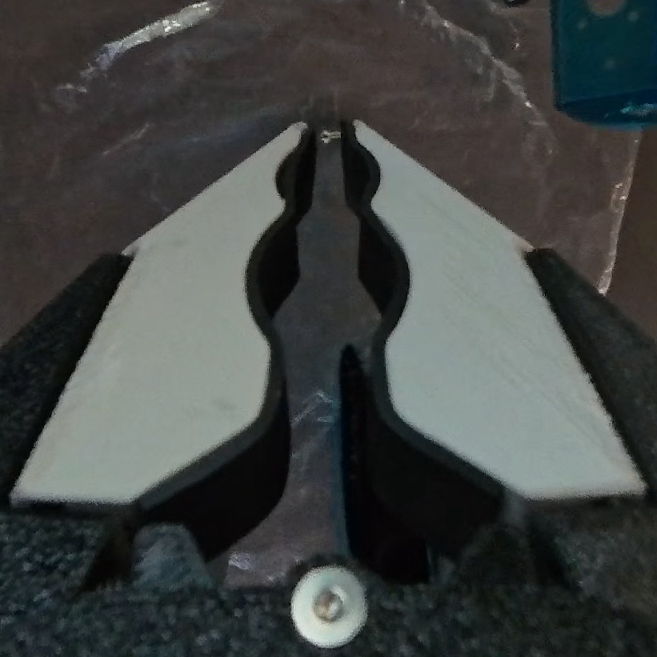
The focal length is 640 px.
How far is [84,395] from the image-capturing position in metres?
0.08

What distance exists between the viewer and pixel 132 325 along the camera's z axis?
8.5 cm

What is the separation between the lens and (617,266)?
0.595ft

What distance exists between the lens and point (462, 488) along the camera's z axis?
2.80 inches

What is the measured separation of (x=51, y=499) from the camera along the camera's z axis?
69 mm

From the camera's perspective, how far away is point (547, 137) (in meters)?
0.16

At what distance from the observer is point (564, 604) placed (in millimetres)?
57

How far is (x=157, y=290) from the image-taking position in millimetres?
89

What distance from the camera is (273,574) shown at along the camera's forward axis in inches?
8.03
